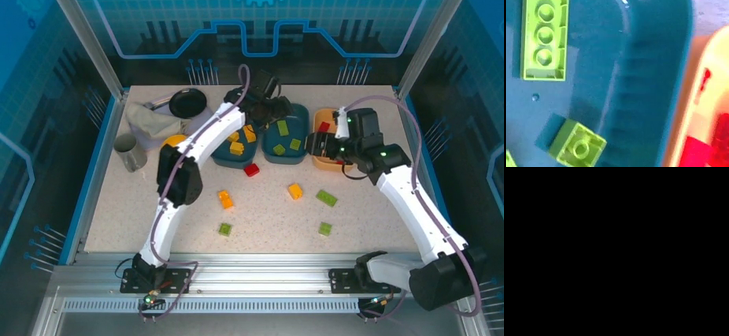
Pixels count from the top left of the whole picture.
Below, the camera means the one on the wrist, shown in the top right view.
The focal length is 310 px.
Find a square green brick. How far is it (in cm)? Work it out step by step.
Position in the image: (579, 147)
Opposite edges: (556, 135), (597, 158)
Size in the image = √((597 - 556)² + (158 - 135)²) = 47 px
True size ≈ 3.8 cm
Distance = focal length · true size / size in the image = 310 · 3.8 / 47 = 25.1 cm
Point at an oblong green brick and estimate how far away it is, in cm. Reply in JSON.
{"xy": [546, 33], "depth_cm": 22.5}
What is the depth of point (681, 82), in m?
0.233
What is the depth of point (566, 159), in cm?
23.8
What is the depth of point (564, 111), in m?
0.251
